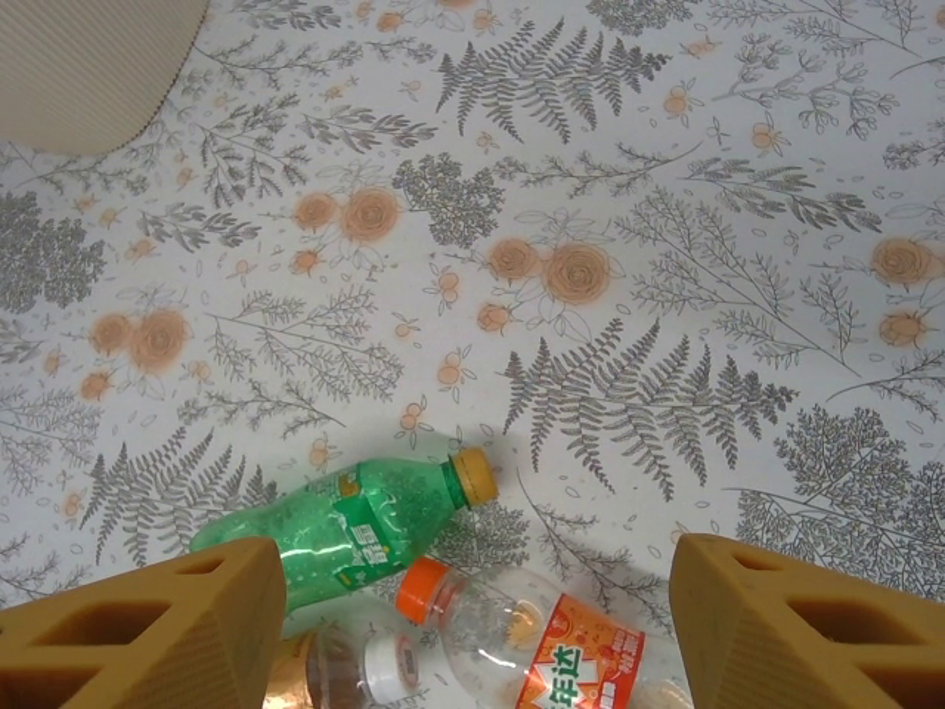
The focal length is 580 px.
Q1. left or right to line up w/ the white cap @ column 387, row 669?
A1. left

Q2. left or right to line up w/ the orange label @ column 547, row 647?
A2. right

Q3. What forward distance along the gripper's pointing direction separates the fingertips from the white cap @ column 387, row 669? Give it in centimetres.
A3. 11.2

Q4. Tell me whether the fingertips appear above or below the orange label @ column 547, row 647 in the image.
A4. above

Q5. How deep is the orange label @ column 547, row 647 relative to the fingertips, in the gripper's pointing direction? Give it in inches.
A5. 3.9

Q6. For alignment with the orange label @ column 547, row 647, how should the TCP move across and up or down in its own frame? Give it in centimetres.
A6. right by 3.1 and down by 15.2

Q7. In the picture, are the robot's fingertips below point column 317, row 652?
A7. no

